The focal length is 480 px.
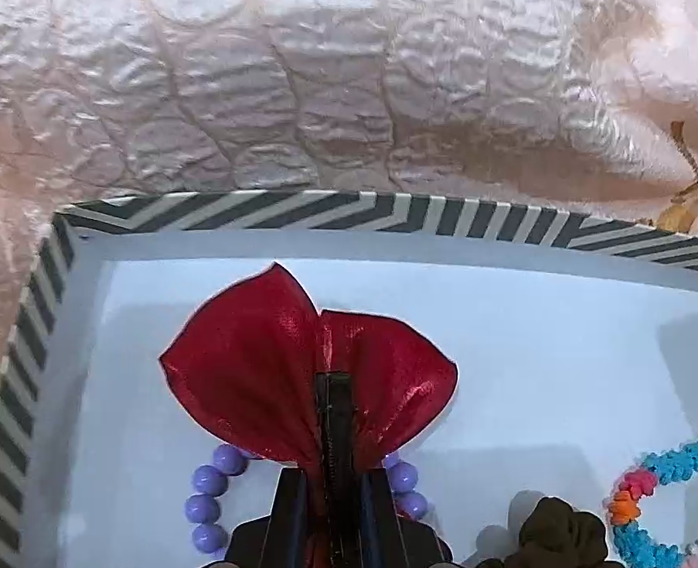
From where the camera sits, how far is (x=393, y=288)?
0.556 ft

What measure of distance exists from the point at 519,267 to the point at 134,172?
142 millimetres

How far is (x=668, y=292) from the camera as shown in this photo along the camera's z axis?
17.7 cm

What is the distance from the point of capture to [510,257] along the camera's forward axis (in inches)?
6.65

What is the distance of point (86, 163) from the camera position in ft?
0.44

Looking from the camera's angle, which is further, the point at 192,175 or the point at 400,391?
the point at 192,175

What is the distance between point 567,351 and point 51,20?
0.20 m

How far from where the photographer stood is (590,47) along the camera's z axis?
138 mm

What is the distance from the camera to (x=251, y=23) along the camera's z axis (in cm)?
10.4

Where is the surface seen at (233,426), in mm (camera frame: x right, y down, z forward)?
(-29, 36, 114)

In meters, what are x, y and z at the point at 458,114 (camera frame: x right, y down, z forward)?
(0.032, -0.051, 0.134)

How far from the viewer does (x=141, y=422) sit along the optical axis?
0.14 metres

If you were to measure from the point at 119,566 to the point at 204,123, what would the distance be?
140 millimetres

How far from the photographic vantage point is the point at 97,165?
0.449 feet

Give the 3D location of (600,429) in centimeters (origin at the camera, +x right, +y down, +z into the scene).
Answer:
(9.1, 4.9, 14.8)

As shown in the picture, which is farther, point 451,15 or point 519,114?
point 519,114

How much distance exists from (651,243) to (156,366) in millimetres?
187

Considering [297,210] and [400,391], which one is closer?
[400,391]

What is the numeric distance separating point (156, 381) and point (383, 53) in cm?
12.4

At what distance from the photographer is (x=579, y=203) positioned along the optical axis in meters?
0.17

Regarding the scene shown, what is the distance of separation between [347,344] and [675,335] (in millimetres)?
148
